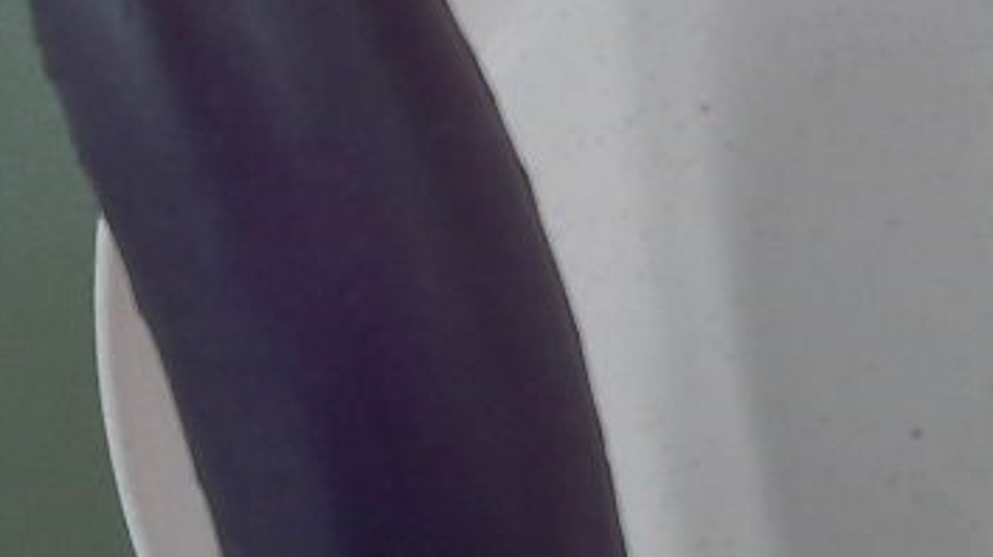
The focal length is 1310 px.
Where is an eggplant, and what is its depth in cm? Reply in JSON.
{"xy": [282, 111], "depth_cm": 9.6}
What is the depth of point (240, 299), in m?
0.10
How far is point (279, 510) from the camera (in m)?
0.10
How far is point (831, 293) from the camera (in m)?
0.17
